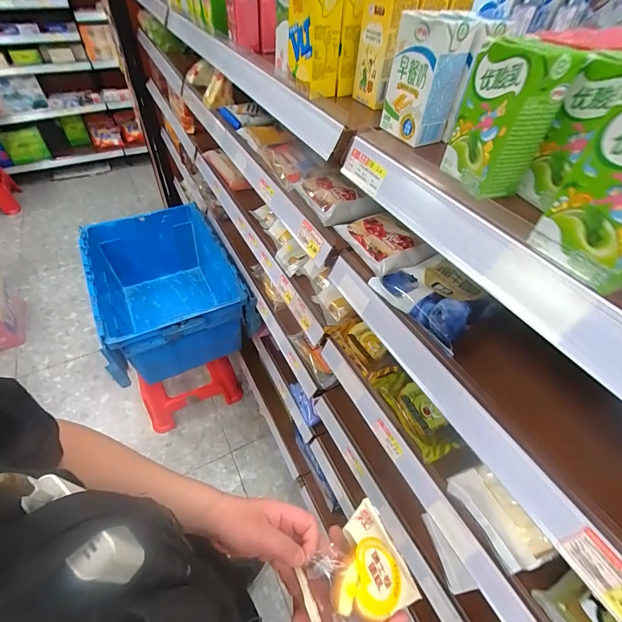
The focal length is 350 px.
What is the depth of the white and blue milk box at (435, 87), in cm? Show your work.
Opposite edges: (449, 10), (404, 143)
True size ≈ 14.7 cm
Size in pixels = √((449 - 404)² + (143 - 10)²) = 140 px
Distance = focal length × true size / size in pixels = 350 × 14.7 / 140 = 36.8 cm
